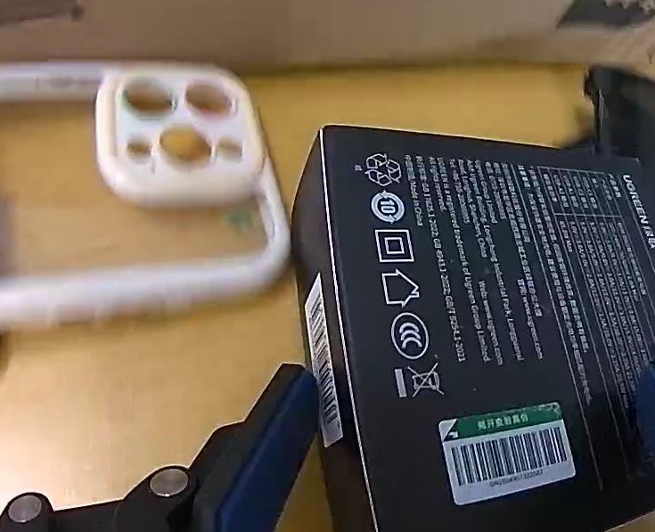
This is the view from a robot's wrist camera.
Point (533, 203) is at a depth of 0.13 meters.
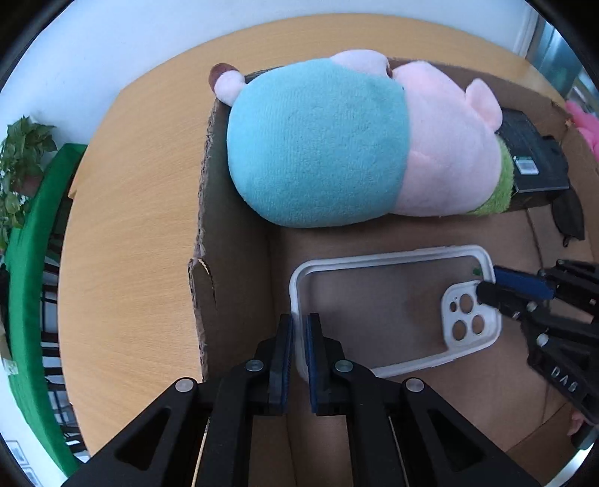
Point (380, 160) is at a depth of 0.09 meters.
